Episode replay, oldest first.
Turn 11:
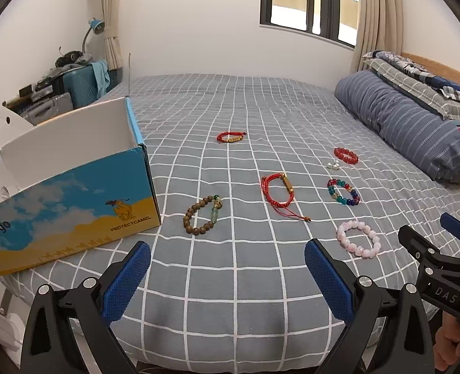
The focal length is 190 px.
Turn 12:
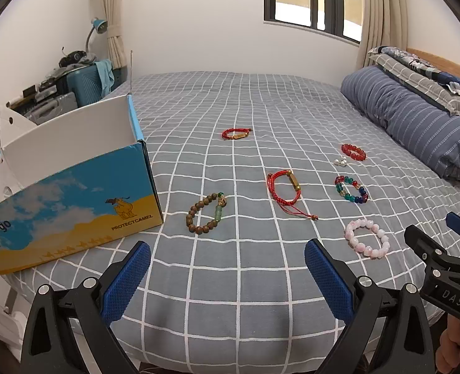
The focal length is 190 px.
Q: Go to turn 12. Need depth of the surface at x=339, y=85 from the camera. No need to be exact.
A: I'd say 106 centimetres.
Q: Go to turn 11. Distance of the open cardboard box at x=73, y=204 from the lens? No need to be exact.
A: Maybe 15 centimetres.
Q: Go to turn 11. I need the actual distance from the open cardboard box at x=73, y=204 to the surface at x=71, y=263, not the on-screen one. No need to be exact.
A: Somewhere around 9 centimetres.
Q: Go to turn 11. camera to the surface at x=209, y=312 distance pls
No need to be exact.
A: Estimated at 15 centimetres.
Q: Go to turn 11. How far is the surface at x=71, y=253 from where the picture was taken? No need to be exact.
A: Estimated at 17 centimetres.
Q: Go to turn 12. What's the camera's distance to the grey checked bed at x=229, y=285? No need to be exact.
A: 17 centimetres, roughly.
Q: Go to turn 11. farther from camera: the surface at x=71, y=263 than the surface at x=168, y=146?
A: no
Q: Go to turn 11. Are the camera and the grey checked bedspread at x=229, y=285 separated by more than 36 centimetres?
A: no
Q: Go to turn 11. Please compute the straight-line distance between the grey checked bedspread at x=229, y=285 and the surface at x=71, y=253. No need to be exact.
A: Close to 21 centimetres.
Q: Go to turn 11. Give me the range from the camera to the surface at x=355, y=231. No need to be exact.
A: The camera is 23 centimetres from the surface at x=355, y=231.
